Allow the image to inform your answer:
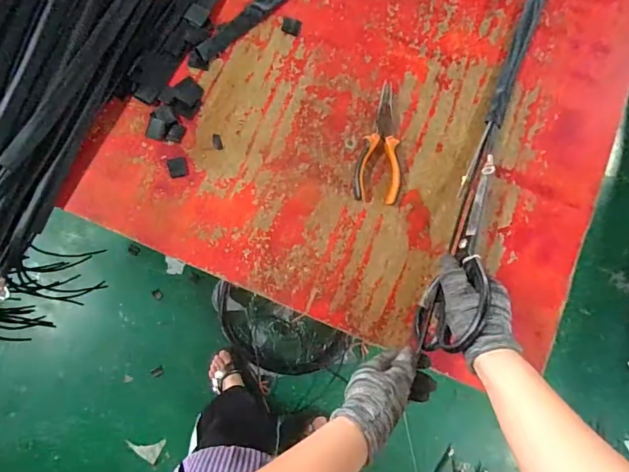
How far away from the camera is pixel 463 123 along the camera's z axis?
599 mm

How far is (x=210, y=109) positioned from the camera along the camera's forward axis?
0.553m

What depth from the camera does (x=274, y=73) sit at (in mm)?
575

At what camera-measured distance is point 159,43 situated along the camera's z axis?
0.544m

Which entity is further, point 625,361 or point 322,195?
point 625,361

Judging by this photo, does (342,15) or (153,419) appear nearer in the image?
(342,15)

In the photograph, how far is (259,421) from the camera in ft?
3.812

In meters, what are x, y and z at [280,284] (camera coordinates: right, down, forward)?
(-0.045, 0.060, 0.532)

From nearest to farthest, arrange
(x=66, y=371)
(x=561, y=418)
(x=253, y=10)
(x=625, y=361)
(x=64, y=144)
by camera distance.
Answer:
(x=561, y=418), (x=64, y=144), (x=253, y=10), (x=66, y=371), (x=625, y=361)

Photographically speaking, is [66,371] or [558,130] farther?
[66,371]

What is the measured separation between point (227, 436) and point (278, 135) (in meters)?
0.884

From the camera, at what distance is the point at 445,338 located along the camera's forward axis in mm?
480

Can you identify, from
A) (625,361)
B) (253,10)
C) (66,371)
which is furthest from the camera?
(625,361)

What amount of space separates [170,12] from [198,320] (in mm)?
952

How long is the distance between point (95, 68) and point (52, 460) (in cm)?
117.1

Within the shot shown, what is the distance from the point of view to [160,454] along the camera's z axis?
3.862 ft

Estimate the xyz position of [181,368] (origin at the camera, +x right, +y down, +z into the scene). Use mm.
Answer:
(-405, 402, 1241)

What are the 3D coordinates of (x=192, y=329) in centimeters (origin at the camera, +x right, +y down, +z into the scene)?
(-38.1, 28.9, 127.4)

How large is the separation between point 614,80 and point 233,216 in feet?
1.791

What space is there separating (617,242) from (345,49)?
49.50 inches

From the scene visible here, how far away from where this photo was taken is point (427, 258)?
56.5 centimetres

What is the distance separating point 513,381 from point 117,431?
116.0cm

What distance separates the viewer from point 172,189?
0.528 m
